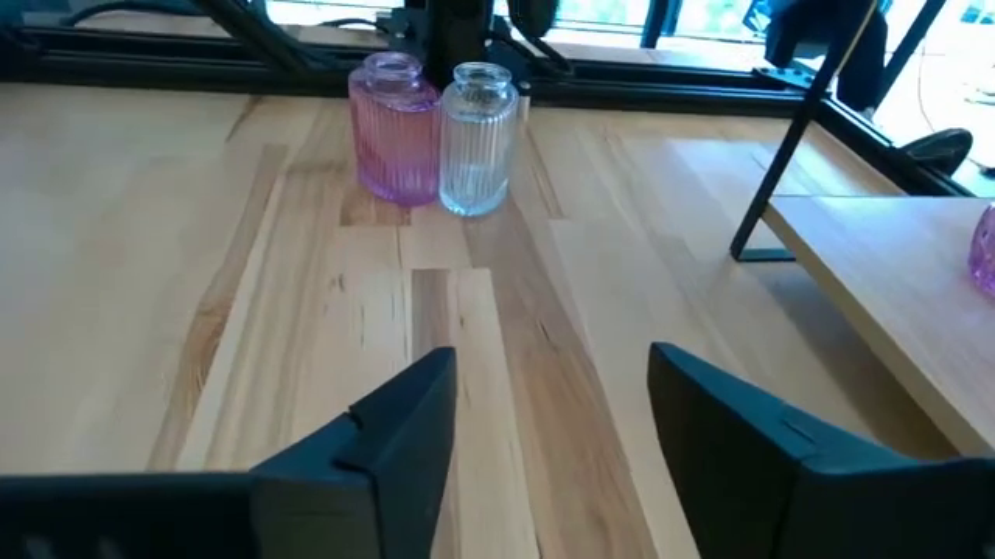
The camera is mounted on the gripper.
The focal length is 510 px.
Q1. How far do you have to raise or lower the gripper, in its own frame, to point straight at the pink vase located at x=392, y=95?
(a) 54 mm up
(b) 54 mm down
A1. (a)

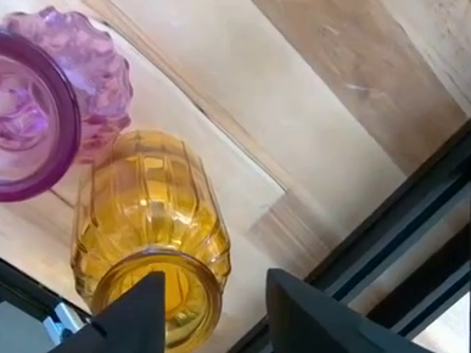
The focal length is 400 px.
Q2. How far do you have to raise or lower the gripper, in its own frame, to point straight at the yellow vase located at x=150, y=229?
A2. 13 mm up

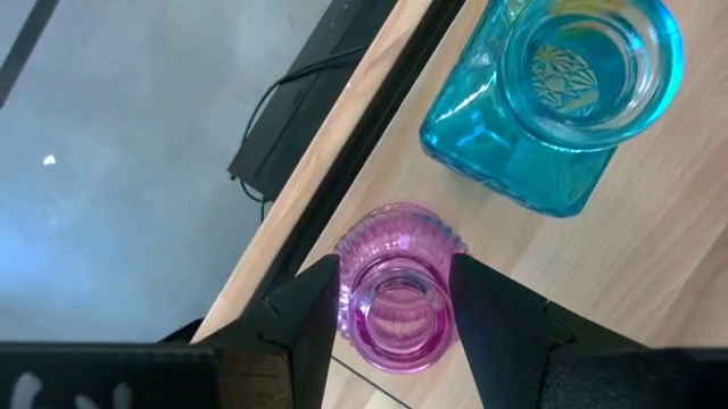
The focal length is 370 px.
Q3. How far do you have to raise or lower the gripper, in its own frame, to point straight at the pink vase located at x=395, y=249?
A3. 3 mm up

